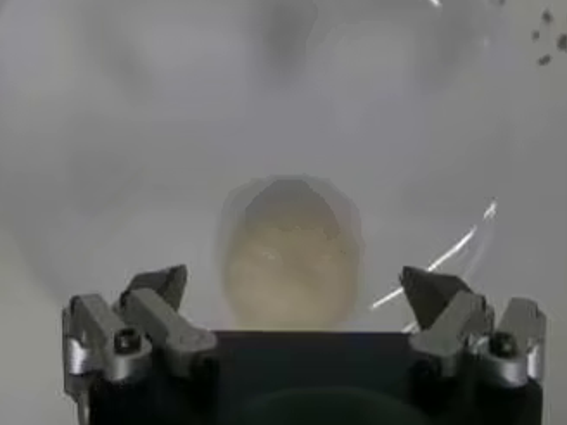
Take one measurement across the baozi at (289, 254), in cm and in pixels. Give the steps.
Actual span ≈ 8.2 cm
Opposite edges: (227, 254), (356, 254)
Span in the image = 356 - 227 = 129 px
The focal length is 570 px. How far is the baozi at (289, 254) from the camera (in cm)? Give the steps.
Depth = focal length · actual span / span in the image = 570 · 8.2 / 129 = 36.2 cm
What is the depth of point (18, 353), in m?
0.34
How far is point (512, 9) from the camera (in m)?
0.38
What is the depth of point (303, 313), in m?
0.35
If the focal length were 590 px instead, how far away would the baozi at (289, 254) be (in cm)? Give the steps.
Depth = focal length · actual span / span in the image = 590 · 8.2 / 129 = 37.5 cm
